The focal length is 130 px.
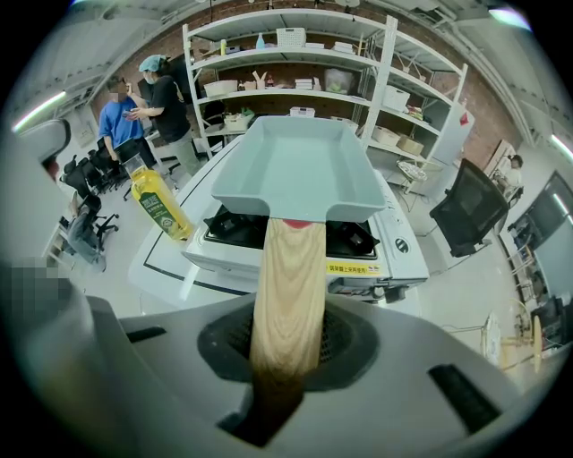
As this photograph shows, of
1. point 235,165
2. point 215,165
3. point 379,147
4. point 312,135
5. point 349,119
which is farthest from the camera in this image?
point 349,119

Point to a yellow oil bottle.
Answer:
(162,205)

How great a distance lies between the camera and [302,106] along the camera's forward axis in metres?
1.52

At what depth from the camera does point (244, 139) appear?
0.14 metres

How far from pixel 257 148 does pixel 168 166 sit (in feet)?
11.13

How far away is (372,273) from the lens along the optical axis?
13.6 cm

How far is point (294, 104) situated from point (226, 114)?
953 mm

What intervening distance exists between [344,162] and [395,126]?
2416 mm

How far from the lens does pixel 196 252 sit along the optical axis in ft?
0.48

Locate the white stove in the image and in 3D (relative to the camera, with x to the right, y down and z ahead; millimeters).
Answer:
(398, 250), at (147, 32, 151)

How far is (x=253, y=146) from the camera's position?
0.515 ft

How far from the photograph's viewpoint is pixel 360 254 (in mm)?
150

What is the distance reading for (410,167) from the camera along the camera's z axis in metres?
1.25

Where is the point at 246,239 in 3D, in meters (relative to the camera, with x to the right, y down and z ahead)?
(-0.051, 0.016, 0.160)

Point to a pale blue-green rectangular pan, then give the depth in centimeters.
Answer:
[295, 171], 15.7 centimeters

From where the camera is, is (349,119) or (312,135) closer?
(312,135)

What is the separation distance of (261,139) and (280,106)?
2.12m

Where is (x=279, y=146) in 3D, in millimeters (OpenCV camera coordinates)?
(-13, -115, 177)

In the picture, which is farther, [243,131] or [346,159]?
[243,131]

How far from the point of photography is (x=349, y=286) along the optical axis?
0.450 ft
